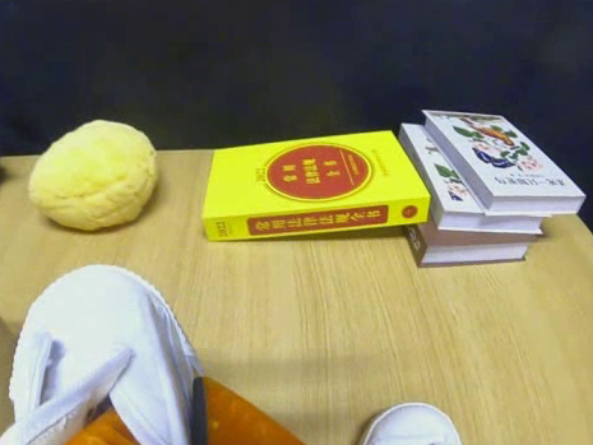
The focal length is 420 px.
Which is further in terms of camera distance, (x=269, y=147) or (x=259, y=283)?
(x=269, y=147)

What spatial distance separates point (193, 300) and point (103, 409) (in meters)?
0.314

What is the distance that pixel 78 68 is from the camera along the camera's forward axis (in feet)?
2.139

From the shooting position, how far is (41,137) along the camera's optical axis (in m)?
0.751

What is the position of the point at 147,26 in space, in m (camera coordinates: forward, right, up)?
(0.606, -0.233, 0.386)

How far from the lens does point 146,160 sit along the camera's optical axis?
0.486 meters

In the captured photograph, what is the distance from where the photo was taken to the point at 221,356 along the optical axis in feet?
1.185

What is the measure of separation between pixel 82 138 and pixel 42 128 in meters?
0.401

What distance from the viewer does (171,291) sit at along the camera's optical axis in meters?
0.420

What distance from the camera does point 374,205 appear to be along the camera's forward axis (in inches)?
18.41

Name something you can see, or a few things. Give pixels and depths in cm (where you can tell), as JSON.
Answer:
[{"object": "wooden table", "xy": [371, 323], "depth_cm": 40.0}, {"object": "white canvas shoe", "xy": [107, 361]}]

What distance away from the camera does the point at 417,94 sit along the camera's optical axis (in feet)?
2.270

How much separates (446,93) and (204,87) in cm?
43.4

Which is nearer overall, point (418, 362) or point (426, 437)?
point (426, 437)

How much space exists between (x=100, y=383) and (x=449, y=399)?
0.327 meters

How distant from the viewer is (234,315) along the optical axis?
15.77 inches

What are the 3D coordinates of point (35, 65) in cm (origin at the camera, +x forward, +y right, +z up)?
(64.2, -48.7, 35.8)
